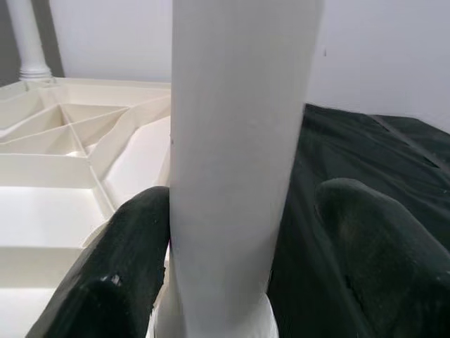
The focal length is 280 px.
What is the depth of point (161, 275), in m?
0.079
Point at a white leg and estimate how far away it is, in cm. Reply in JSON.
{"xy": [242, 53], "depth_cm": 5.8}
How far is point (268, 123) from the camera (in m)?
0.065
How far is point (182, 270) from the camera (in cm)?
8.4
